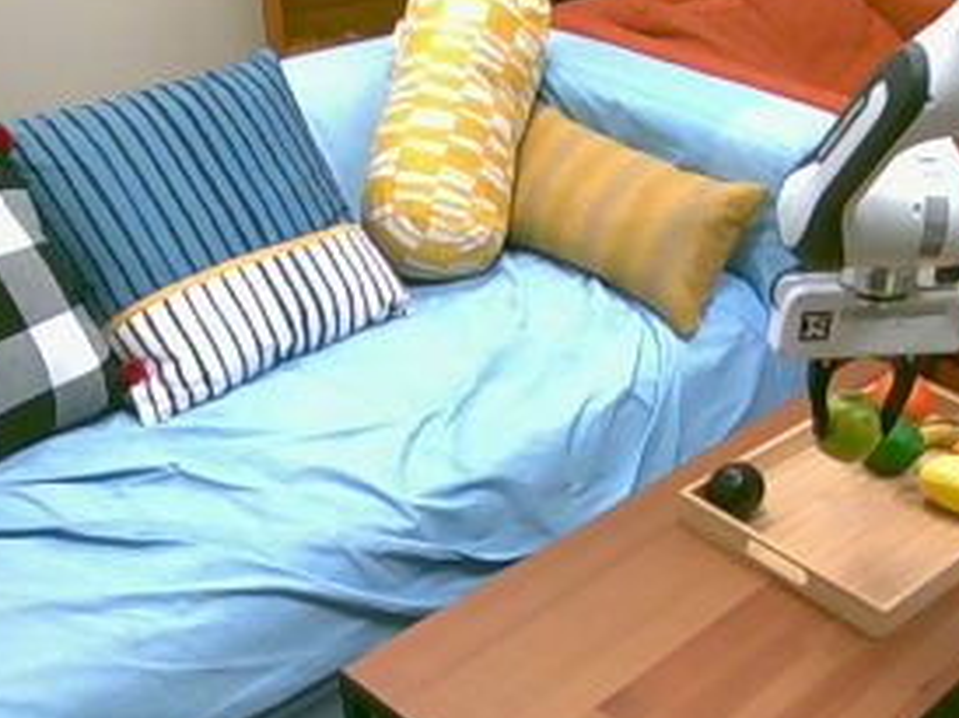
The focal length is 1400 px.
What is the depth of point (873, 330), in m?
1.35
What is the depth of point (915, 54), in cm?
100.9
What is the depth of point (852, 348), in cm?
135.5
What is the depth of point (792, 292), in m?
1.31
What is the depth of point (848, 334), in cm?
134.6
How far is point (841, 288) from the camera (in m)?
1.32
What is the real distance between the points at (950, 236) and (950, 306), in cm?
18.2
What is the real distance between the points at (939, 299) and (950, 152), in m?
0.19
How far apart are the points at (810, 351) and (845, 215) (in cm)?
22.8
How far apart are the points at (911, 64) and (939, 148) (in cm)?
19.5
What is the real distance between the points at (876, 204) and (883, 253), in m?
0.04
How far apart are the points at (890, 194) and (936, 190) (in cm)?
4.0
